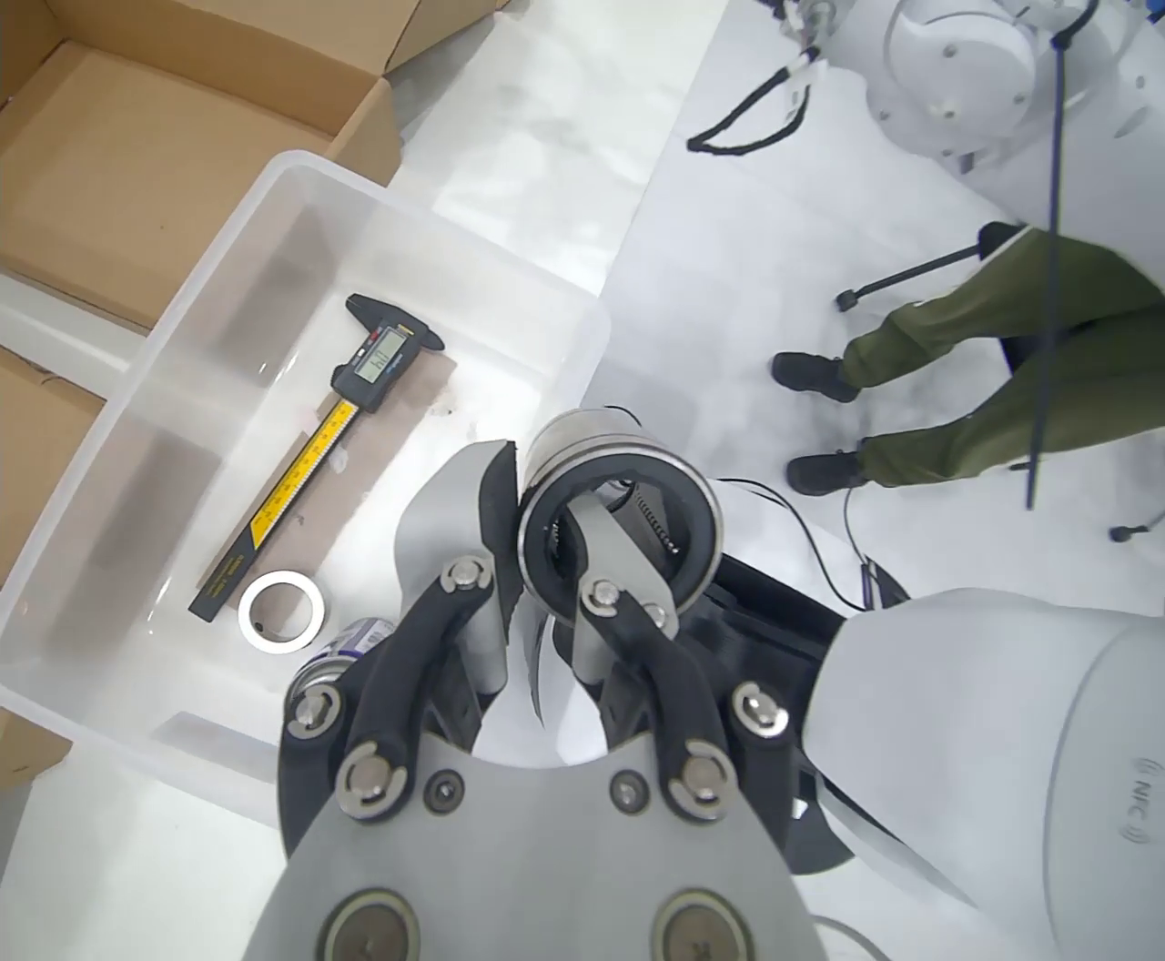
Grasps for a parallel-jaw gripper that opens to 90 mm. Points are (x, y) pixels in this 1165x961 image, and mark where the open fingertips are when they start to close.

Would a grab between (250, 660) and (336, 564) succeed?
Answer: Yes

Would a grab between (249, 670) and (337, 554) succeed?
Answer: Yes

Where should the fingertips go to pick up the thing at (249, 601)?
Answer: [[239, 652], [337, 563]]

